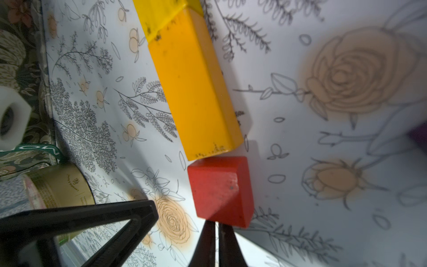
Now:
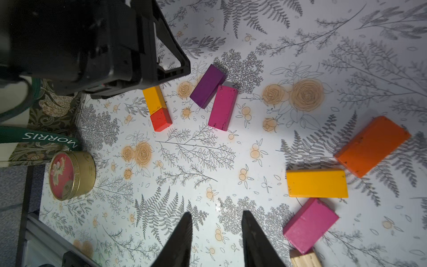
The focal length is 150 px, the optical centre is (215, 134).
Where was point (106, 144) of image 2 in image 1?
[100, 167]
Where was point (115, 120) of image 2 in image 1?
[104, 126]
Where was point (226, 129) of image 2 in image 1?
out of view
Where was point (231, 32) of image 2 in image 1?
out of view
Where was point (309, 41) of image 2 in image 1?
out of view
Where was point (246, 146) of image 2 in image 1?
out of view
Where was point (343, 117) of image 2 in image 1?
out of view
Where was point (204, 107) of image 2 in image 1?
out of view
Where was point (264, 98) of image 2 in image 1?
out of view
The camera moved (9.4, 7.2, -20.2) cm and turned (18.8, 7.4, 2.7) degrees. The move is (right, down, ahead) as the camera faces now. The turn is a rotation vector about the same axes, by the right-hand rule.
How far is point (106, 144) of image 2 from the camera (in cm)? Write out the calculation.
In image 1: (100, 167)
Lens distortion: small
Without the rotation = (100, 167) rotated by (-18.8, -7.4, -2.7) degrees = (46, 242)
Disparity in y = 242 - 144 = 98 px
Pixels from centre = 242 - 134 = 108 px
Depth = (focal length * move down - pixels from centre * move ahead) / disparity = (150 * 7.2 - 108 * (-20.2)) / 98 = (1080 - (-2181.6)) / 98 = 3261.6 / 98 = 33.3 cm
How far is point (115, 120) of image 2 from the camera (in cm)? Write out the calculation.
In image 1: (104, 126)
Lens distortion: small
Without the rotation = (104, 126) rotated by (-18.8, -7.4, -2.7) degrees = (65, 185)
Disparity in y = 185 - 120 = 65 px
Pixels from centre = 185 - 134 = 51 px
Depth = (focal length * move down - pixels from centre * move ahead) / disparity = (150 * 7.2 - 51 * (-20.2)) / 65 = (1080 - (-1030.2)) / 65 = 2110.2 / 65 = 32.5 cm
